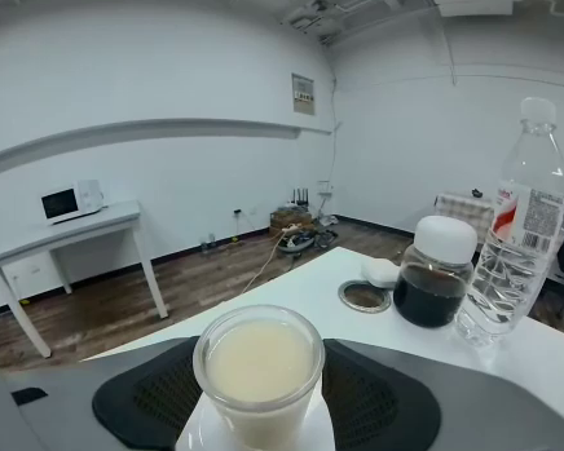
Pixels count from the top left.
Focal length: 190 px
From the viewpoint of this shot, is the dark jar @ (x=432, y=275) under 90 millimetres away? no
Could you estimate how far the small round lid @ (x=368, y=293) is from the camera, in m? 0.229
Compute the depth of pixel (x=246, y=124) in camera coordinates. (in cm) 219.8
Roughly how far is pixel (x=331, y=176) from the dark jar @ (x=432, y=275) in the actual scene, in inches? 133.4
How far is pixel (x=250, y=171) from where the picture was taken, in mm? 2371
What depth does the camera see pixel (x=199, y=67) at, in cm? 161.5
